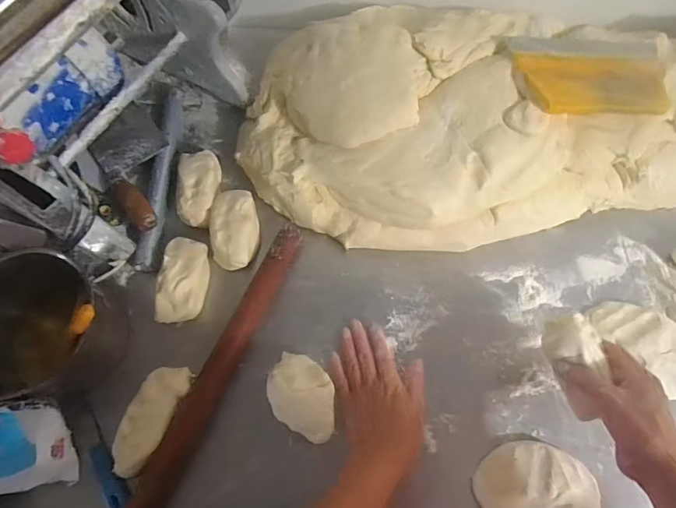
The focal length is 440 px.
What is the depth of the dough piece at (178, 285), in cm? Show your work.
Endpoints: (189, 238), (172, 323)
Actual size ≈ 11.0 cm
Apparent size = √((189 - 172)² + (323 - 238)²) = 87 px
Distance from the camera = focal length · actual size / apparent size = 440 · 11.0 / 87 = 55.6 cm
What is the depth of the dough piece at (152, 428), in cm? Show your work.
Endpoints: (181, 367), (119, 476)
Actual size ≈ 14.1 cm
Apparent size = √((181 - 119)² + (476 - 367)²) = 125 px
Distance from the camera = focal length · actual size / apparent size = 440 · 14.1 / 125 = 49.6 cm
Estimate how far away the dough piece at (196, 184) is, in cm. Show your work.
Endpoints: (201, 150), (196, 227)
Actual size ≈ 10.5 cm
Apparent size = √((201 - 196)² + (227 - 150)²) = 77 px
Distance from the camera = focal length · actual size / apparent size = 440 · 10.5 / 77 = 60.0 cm
